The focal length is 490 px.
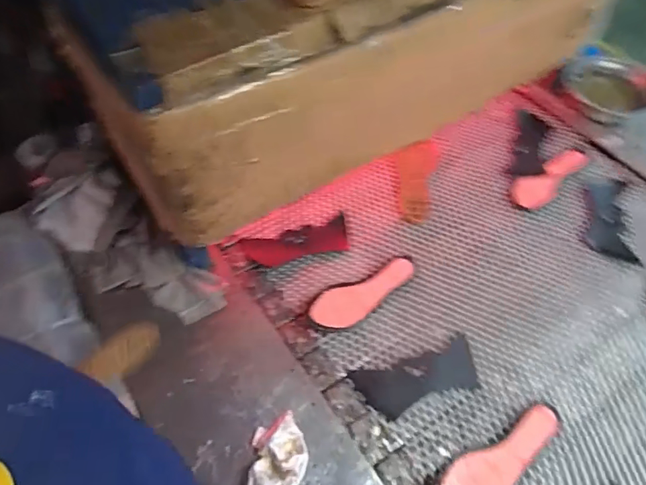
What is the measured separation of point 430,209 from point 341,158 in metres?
0.269

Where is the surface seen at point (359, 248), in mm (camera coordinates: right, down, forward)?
(68, 12, 921)

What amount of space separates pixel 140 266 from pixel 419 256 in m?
0.508

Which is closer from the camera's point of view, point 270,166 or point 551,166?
point 270,166

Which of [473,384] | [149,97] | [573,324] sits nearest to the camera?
[149,97]

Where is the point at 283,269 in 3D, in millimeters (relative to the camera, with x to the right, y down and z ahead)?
(-73, 49, 886)

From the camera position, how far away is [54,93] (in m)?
1.192

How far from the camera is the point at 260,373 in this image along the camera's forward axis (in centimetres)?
74.3

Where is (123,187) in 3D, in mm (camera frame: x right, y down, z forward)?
(-358, -99, 855)

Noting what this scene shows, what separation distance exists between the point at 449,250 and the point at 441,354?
8.53 inches

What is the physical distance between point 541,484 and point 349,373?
1.019ft

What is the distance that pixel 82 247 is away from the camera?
835 mm

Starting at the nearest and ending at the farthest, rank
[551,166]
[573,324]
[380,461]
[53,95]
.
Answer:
[380,461], [573,324], [551,166], [53,95]

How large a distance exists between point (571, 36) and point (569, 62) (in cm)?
14.6

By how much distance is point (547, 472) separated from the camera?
711mm

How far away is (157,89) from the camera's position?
544mm

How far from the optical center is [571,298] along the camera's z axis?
895 mm

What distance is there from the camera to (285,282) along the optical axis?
87.3 cm

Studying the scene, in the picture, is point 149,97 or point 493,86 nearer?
point 149,97

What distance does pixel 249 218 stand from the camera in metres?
0.766

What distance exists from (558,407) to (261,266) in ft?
1.764

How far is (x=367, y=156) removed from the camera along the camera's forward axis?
2.732 ft
